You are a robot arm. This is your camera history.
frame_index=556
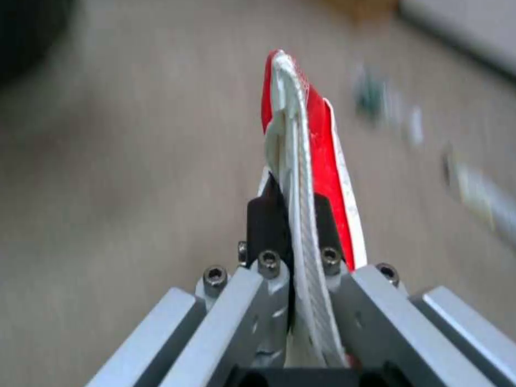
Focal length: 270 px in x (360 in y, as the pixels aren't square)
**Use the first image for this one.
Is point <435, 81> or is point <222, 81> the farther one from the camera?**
point <435, 81>

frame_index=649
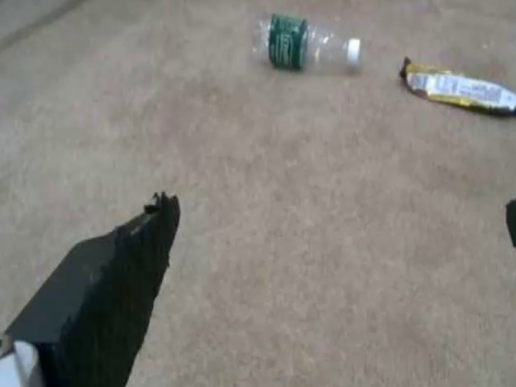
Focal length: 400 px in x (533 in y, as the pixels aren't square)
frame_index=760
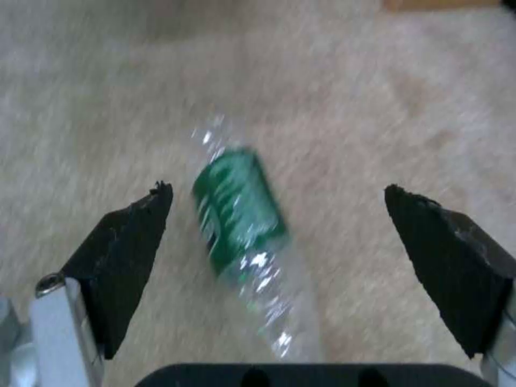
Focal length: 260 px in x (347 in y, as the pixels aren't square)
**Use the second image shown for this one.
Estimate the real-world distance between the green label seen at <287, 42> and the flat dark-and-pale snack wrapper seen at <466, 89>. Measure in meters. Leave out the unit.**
0.282

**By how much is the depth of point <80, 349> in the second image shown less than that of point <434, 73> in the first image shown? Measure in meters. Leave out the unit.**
0.818

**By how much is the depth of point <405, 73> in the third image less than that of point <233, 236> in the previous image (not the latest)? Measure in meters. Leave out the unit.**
0.093

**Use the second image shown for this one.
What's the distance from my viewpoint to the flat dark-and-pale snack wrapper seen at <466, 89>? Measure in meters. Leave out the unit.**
0.571

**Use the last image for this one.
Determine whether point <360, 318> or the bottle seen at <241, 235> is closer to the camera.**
bottle seen at <241, 235>

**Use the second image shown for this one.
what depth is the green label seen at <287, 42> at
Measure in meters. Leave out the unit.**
0.650

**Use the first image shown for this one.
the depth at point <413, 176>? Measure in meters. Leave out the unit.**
0.556

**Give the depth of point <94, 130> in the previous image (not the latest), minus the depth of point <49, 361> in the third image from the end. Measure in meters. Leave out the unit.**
0.338

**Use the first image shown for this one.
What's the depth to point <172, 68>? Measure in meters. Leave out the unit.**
0.591

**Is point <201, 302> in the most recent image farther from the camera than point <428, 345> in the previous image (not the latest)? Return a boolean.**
false

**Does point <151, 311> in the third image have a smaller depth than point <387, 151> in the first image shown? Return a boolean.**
true

